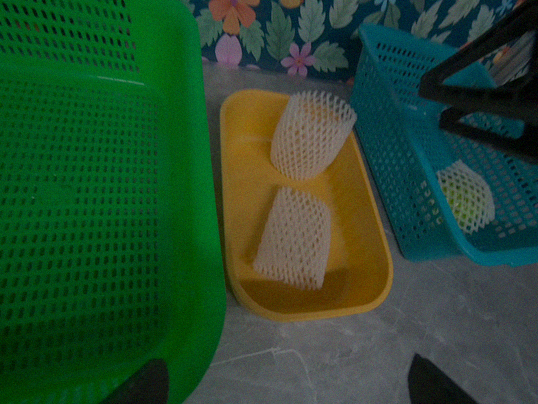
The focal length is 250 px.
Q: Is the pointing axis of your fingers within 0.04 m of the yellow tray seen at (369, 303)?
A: no
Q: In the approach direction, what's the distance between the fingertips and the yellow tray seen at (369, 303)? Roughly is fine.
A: 0.11 m ahead.
